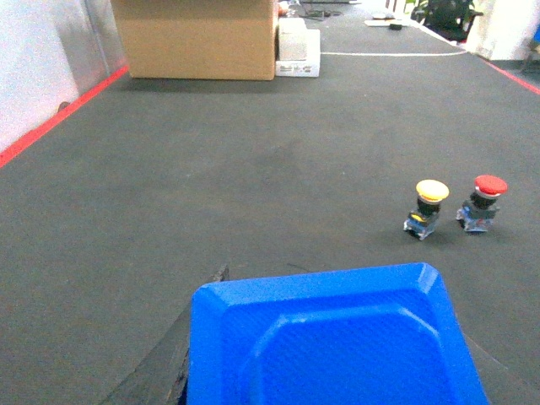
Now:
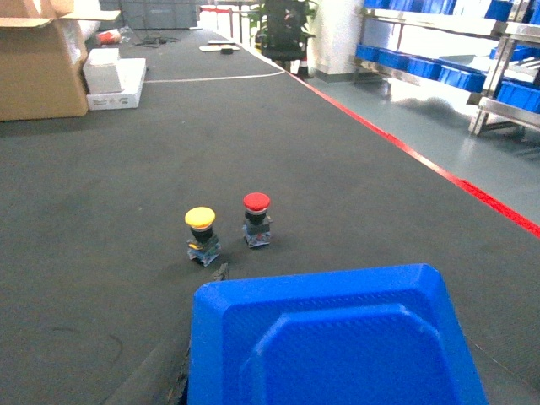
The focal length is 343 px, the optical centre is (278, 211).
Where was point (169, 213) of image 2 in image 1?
[371, 181]
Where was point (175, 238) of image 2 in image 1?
[383, 206]
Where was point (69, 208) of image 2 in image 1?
[278, 162]
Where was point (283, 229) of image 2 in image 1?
[499, 218]
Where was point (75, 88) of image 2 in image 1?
[270, 53]
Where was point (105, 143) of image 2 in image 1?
[296, 108]
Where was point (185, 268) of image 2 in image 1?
[398, 237]
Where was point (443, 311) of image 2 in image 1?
on the gripper
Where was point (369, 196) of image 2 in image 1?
out of view
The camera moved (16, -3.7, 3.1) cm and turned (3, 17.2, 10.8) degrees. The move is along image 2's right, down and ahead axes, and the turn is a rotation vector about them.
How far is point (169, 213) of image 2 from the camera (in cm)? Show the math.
Match in image 1: (371, 181)
Lens distortion: small
With the camera's turn undone = (371, 181) rotated by (-3, -17.2, -10.8) degrees = (261, 193)
Disparity in x = 261 - 169 = 92 px
Pixels from centre = 261 - 278 = -17 px
Depth = (focal length · move right - pixels from centre · move ahead) / disparity = (343 · 16 - (-17) · 3.1) / 92 = (5488 - (-52.7)) / 92 = 5540.7 / 92 = 60.2 cm
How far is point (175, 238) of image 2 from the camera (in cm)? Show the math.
Match in image 1: (383, 206)
Lens distortion: small
With the camera's turn undone = (383, 206) rotated by (-3, -17.2, -10.8) degrees = (276, 215)
Disparity in x = 276 - 175 = 101 px
Pixels from centre = 276 - 278 = -2 px
Depth = (focal length · move right - pixels from centre · move ahead) / disparity = (343 · 16 - (-2) · 3.1) / 101 = (5488 - (-6.2)) / 101 = 5494.2 / 101 = 54.4 cm
